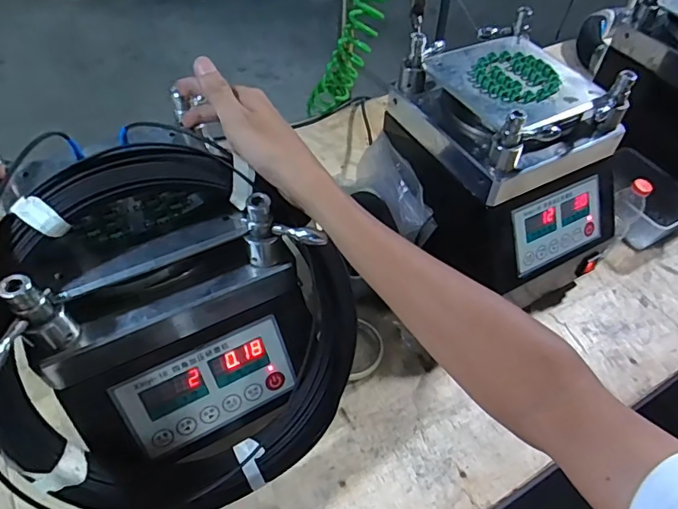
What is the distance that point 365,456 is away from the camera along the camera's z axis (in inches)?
21.86

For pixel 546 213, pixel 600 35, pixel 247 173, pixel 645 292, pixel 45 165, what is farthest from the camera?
pixel 600 35

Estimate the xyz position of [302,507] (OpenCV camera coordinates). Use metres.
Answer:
(-0.039, 0.279, 0.521)

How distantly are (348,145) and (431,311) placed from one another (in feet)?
2.077

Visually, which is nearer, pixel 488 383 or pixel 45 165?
pixel 488 383

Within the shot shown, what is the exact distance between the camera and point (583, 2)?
1523 millimetres

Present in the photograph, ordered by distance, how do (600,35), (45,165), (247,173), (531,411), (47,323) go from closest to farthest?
(531,411) → (47,323) → (247,173) → (45,165) → (600,35)

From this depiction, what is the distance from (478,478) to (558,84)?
0.472m

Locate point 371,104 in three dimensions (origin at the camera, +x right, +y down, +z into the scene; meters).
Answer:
(0.067, -0.291, 0.974)

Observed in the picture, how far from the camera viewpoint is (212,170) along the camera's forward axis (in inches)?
15.76

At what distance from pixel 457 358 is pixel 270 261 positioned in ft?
0.618

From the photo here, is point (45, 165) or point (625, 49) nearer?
point (45, 165)

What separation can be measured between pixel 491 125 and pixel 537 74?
0.107 m

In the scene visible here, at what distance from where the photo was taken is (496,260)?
0.579 m

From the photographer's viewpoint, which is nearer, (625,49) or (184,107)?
(184,107)

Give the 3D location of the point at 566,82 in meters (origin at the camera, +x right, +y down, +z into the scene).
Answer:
(0.278, -0.208, 0.586)

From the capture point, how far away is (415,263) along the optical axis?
1.188 feet

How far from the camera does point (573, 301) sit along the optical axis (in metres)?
0.704

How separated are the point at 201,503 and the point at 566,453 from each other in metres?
0.311

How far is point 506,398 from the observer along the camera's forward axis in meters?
0.333

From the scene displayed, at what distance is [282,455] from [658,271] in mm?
665

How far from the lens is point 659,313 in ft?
2.275

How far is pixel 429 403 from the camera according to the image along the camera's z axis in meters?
0.601
